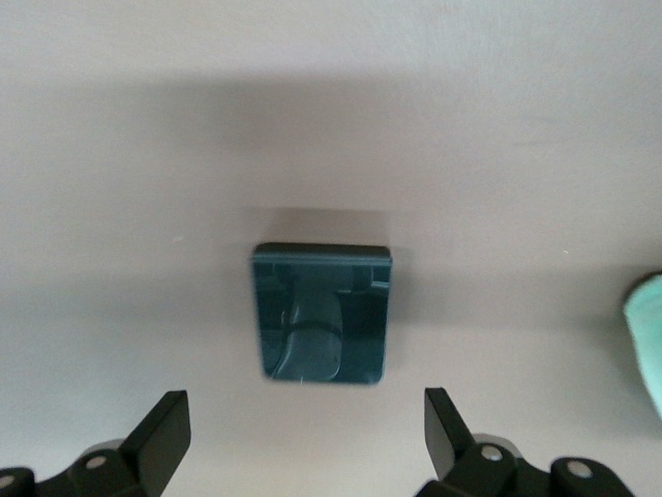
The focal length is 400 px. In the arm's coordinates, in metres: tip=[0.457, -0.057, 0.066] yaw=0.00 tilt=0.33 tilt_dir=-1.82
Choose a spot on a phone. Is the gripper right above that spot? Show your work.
Phone: pixel (321, 311)
Where the gripper would land: (321, 312)
Offset right in the image: about -0.001 m
Offset up in the image: about 0.001 m
Image right, in the arm's axes = (cos(yaw), sin(yaw)) = (cos(0.00), sin(0.00)) = (1.000, 0.000)
Image up, in the arm's axes = (-sin(yaw), cos(yaw)) = (0.000, 1.000)
Move = offset right * image right + offset up * image up = -0.001 * (1.000, 0.000) + 0.001 * (0.000, 1.000) = (-0.001, 0.001) m
New position = tip + move = (0.457, -0.057) + (-0.001, 0.001) = (0.456, -0.056) m
Distance to move = sqrt((-0.001)^2 + 0.001^2) = 0.001 m
Lined up (within 0.02 m)? 0.001 < 0.02, so yes
